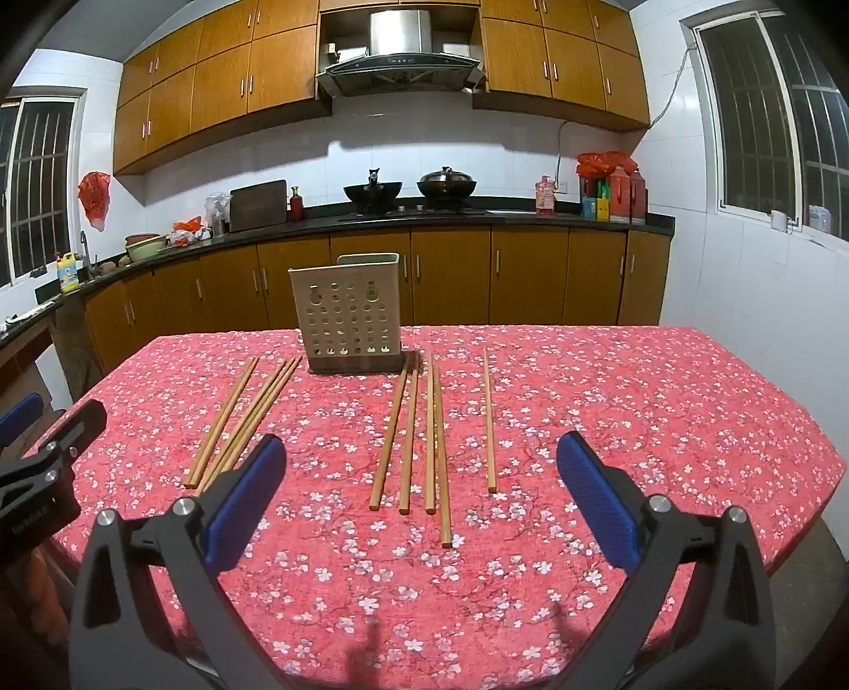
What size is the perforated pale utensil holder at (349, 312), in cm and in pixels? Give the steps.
Physical size ≈ 15.7 cm
Edge pixels: (343, 255), (350, 373)
Size in the image = √((350 − 343)² + (373 − 255)²) = 118 px
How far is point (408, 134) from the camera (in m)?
1.70
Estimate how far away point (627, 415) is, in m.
0.31
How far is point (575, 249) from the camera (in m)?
1.49
